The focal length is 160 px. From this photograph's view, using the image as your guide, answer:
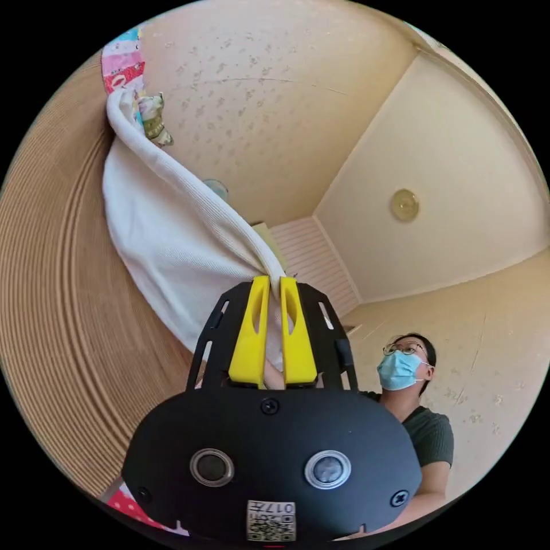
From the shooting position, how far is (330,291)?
10.836ft

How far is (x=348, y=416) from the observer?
0.134 feet

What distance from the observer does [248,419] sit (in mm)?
42
